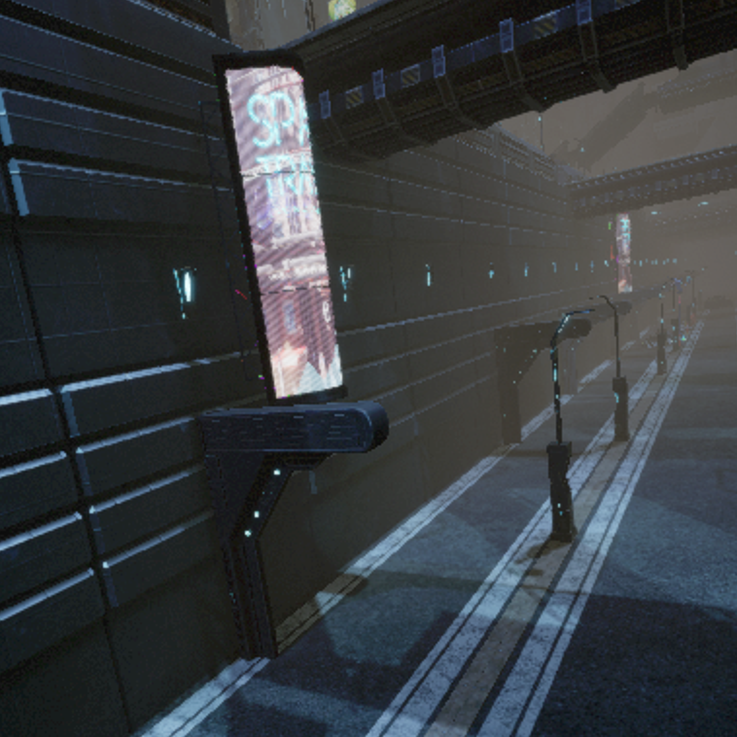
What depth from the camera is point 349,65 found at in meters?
14.3

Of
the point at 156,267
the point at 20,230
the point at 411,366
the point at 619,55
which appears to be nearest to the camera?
the point at 20,230

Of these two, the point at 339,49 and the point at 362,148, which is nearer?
the point at 339,49

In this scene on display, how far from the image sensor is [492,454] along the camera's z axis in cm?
2583

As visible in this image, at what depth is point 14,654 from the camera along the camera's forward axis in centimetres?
763

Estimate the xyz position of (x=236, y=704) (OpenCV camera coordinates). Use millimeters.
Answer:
(-2307, 5890, 10018)

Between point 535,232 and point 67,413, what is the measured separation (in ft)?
94.4

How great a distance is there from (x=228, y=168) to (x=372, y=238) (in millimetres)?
6030

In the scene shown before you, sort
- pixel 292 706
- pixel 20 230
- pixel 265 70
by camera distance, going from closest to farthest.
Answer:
pixel 20 230, pixel 292 706, pixel 265 70

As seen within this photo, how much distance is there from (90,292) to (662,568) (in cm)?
1280

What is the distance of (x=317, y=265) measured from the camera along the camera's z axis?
47.8ft

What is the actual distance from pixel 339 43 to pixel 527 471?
1478 centimetres

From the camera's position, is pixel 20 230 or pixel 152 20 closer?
pixel 20 230

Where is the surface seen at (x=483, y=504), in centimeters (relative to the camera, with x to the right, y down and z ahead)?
(354, 434, 1952)

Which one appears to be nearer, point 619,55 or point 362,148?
point 619,55

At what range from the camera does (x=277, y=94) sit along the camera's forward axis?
1440cm

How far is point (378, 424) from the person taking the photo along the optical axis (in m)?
9.64

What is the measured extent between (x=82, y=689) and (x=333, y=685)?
13.9 feet

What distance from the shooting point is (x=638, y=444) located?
24.6 metres

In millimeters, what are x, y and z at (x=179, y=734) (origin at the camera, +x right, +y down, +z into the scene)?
(-3116, 6053, 9325)

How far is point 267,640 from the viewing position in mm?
11413

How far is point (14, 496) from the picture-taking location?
26.1 ft

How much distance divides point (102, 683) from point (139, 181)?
8249 millimetres
